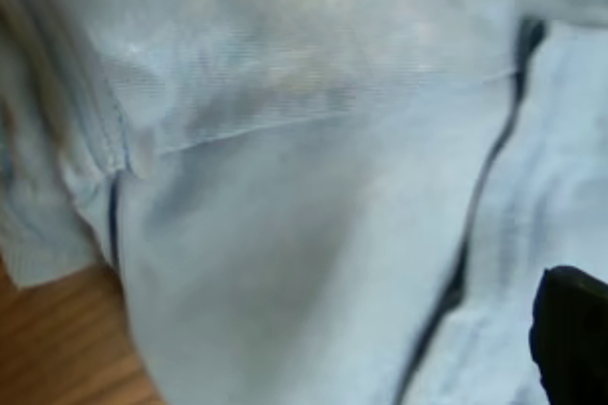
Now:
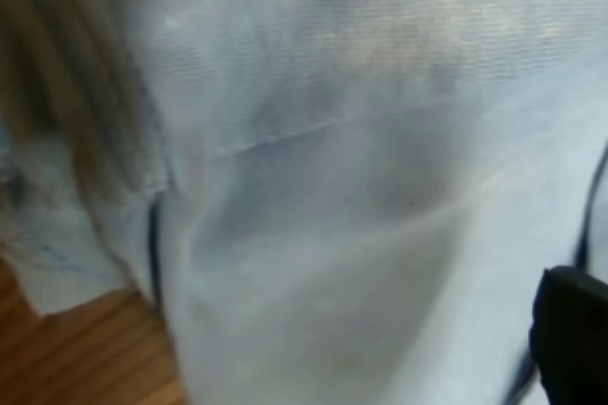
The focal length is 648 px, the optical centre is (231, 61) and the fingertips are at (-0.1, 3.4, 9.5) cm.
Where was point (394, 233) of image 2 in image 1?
[301, 219]
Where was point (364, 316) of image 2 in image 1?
[277, 290]
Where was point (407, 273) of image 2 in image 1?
[314, 253]
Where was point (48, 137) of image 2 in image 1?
[37, 133]
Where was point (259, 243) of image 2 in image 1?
[196, 221]
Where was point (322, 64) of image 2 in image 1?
[247, 84]
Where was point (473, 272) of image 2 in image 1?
[369, 258]
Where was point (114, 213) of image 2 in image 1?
[84, 185]
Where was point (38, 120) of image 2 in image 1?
[32, 117]
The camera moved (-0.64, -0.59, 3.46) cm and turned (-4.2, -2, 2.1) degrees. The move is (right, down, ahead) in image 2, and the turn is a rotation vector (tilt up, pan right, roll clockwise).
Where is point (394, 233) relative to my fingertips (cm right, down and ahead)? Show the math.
In image 1: (301, 219)
Lens distortion: small
Without the rotation = (301, 219) rotated by (4.2, 2, -2.1) degrees = (328, 167)
Disparity in x = 328 − 394 = -66 px
Pixels from centre = 328 − 231 = 97 px
Depth = (focal length × move right − pixels from centre × move ahead) ÷ disparity = (648 × (-0.64) − 97 × 3.46) ÷ (-66) = (-414.72 − 335.62) ÷ (-66) = -750.34 ÷ (-66) = 11.4 cm
Right of the camera = (x − centre x) × depth ÷ focal length = (394 − 231) × 11.4 ÷ 648 = 2.9 cm
Down from the camera = (y − centre y) × depth ÷ focal length = (233 − 61) × 11.4 ÷ 648 = 3.0 cm
Offset = (right, down, depth) − fingertips = (2.9, 3.0, 11.4) − (-0.1, 3.4, 9.5) = (3.0, -0.4, 1.9) cm
Between the fingers? no
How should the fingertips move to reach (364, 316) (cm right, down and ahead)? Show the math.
In image 1: (277, 290)
Lens distortion: small
Without the rotation = (277, 290) rotated by (4.2, 2, -2.1) degrees = (306, 236)
Disparity in y = 236 − 316 = -80 px
Pixels from centre = 236 − 61 = 175 px
Depth = (focal length × move down − pixels from centre × move ahead) ÷ disparity = (648 × (-0.59) − 175 × 3.46) ÷ (-80) = (-382.32 − 605.5) ÷ (-80) = -987.82 ÷ (-80) = 12.3 cm
Right of the camera = (x − centre x) × depth ÷ focal length = (364 − 231) × 12.3 ÷ 648 = 2.5 cm
Down from the camera = (y − centre y) × depth ÷ focal length = (316 − 61) × 12.3 ÷ 648 = 4.8 cm
Offset = (right, down, depth) − fingertips = (2.5, 4.8, 12.3) − (-0.1, 3.4, 9.5) = (2.6, 1.4, 2.8) cm
Between the fingers? no
